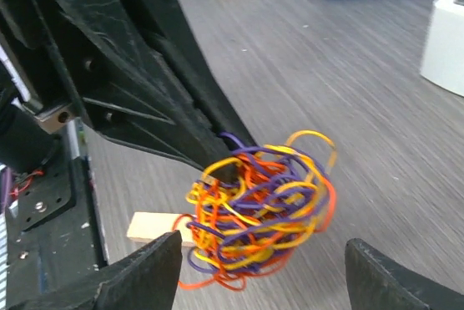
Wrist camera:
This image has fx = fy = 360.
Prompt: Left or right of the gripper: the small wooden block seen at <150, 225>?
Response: Left.

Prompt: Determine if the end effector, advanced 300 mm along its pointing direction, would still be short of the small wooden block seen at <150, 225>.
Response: No.

